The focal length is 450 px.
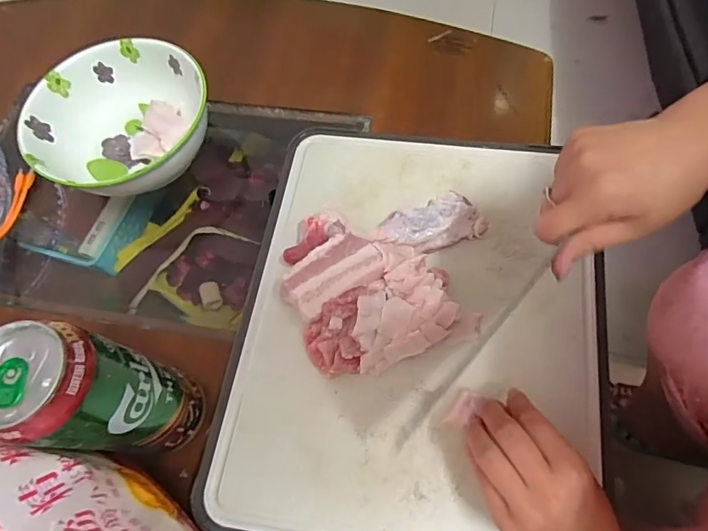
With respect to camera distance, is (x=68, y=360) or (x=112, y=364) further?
(x=112, y=364)

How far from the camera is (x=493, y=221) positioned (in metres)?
0.400

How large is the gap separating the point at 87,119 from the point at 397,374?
1.384 ft

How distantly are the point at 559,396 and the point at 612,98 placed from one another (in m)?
1.046

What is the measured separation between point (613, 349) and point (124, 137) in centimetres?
84.5

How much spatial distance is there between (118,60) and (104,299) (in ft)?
0.952

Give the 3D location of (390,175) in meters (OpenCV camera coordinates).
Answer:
(0.037, -0.087, 0.436)

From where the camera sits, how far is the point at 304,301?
0.352 m

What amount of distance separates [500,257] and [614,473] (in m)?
0.417

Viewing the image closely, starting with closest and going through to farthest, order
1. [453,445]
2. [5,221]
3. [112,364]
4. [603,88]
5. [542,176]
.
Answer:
[112,364] < [453,445] < [542,176] < [5,221] < [603,88]

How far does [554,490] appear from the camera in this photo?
0.810 ft

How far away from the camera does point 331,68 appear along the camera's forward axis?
53.7 cm

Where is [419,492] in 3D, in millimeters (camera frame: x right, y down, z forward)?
(49, 166, 322)

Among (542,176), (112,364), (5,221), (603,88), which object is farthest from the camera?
(603,88)

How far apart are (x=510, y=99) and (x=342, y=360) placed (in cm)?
37.6

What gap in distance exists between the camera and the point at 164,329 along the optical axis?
0.418m

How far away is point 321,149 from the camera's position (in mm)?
456

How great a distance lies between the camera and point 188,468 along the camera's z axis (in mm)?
364

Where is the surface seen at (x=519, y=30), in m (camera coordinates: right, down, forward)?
(0.576, -0.810, 1.530)

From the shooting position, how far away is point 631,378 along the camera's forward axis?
51.5 cm

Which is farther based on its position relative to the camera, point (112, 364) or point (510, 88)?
point (510, 88)

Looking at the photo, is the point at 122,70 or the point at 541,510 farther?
the point at 122,70

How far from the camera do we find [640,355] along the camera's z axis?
803 mm
